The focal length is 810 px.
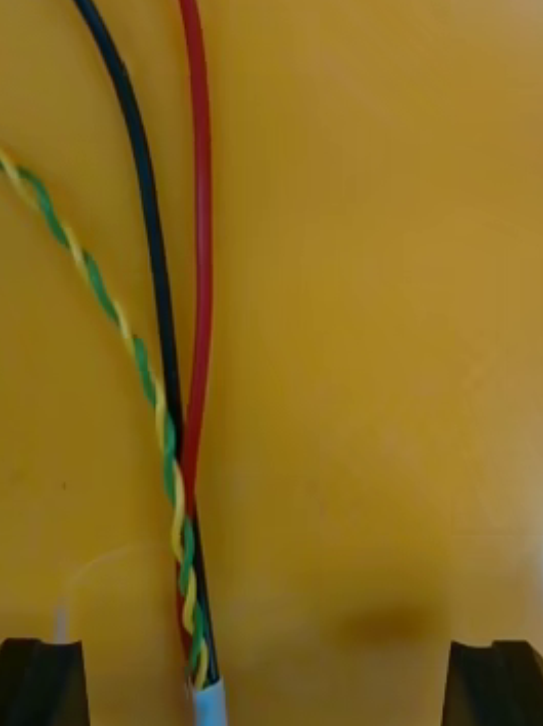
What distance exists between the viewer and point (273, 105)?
91 mm

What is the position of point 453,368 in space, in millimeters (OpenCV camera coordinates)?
(23, 0, 104)

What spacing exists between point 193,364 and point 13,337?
0.073ft

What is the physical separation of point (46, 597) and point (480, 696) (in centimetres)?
5.6

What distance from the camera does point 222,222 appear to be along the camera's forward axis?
0.313ft

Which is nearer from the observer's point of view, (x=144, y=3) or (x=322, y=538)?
(x=144, y=3)

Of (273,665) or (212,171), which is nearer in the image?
(212,171)

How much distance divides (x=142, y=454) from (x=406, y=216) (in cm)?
4.5

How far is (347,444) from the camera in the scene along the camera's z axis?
107 millimetres

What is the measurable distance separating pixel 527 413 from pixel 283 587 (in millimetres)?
40

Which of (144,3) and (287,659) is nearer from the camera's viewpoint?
(144,3)

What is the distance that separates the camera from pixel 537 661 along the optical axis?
10.0 centimetres

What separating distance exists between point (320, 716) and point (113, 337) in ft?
0.209

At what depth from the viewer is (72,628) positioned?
0.373ft

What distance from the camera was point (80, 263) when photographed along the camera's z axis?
0.312 ft

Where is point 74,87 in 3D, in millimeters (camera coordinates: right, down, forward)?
(-22, -31, 89)

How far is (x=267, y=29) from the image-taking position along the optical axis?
0.088m

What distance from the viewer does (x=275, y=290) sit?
0.324ft

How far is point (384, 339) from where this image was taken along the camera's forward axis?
0.335 feet

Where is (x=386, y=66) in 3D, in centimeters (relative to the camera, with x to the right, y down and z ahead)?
(1.3, -3.4, 9.0)

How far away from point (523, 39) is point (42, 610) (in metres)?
0.095
